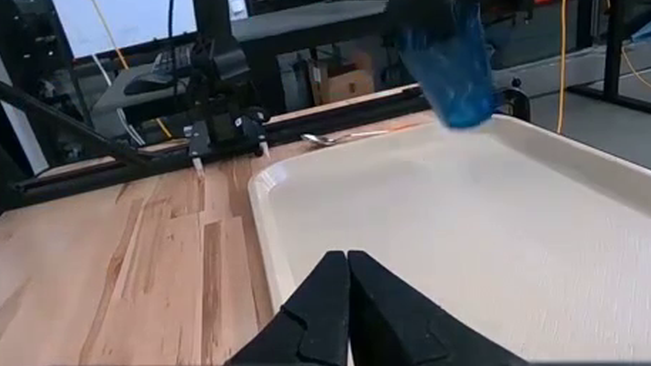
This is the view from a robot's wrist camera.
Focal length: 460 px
**Question:** Hey, which is nearer the camera, the spot at pixel x=4, y=221 or the spot at pixel x=591, y=89?
A: the spot at pixel x=4, y=221
B: the spot at pixel x=591, y=89
**Answer:** A

**Question:** How far away from the viewer does the spot at pixel x=42, y=148 sit?
A: 3189 millimetres
B: 10311 millimetres
C: 1774 millimetres
D: 5735 millimetres
**Answer:** A

**Question:** What's the as-the-crow-flies distance from the spot at pixel x=42, y=148 to the spot at pixel x=591, y=89?
A: 3947 millimetres
B: 2041 millimetres
**Answer:** A

**Question:** Determine the distance from the spot at pixel x=399, y=9 to the spot at pixel x=429, y=252.
A: 257 millimetres
B: 60 millimetres
C: 531 millimetres
D: 124 millimetres
**Answer:** A

**Question:** How far is the spot at pixel x=638, y=245 from where the picture was taken?
A: 173 millimetres
B: 797 millimetres
C: 372 millimetres
D: 81 millimetres
**Answer:** C

